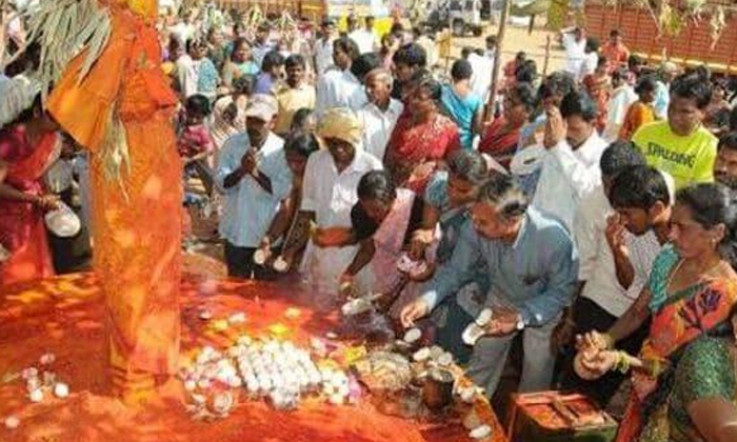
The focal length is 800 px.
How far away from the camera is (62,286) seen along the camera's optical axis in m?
4.41

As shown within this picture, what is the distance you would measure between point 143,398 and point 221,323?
31.4 inches

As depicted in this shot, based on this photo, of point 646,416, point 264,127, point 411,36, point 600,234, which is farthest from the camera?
point 411,36

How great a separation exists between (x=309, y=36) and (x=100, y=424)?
45.3 ft

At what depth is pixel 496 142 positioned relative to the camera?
600 cm

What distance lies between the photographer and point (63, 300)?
4.23 metres

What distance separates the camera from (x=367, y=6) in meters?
20.8

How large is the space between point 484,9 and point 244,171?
26531mm

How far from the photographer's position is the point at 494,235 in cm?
383

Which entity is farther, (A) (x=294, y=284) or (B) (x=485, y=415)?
(A) (x=294, y=284)

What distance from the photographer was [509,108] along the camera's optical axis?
5.98 m

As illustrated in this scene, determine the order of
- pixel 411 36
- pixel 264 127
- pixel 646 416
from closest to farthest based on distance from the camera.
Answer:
pixel 646 416, pixel 264 127, pixel 411 36

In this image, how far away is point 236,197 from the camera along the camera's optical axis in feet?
17.9

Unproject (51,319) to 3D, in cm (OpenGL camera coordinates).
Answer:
(-160, -50, -401)

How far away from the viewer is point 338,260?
4.80m

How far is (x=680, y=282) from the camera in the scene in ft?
10.4

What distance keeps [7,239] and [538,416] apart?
326 centimetres

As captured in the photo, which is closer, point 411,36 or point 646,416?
point 646,416

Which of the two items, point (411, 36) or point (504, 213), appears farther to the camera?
point (411, 36)

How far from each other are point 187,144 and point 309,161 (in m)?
3.03

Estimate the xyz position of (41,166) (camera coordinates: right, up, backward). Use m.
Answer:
(-2.00, 0.33, -4.86)

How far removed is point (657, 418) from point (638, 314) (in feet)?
2.43

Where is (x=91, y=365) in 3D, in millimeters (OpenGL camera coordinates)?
(-1244, -649, -3566)
